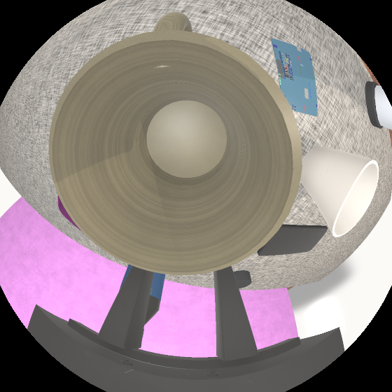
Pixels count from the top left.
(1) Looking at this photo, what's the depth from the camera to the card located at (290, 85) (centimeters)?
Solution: About 7.6 cm.
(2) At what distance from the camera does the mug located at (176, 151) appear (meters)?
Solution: About 0.122 m.
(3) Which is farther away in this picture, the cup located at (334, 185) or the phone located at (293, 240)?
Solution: The phone.
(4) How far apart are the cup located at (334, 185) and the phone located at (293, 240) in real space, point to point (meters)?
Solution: About 0.153 m.
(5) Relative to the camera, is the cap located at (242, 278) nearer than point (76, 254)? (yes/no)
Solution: Yes.
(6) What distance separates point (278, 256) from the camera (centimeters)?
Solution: About 22.3 cm.
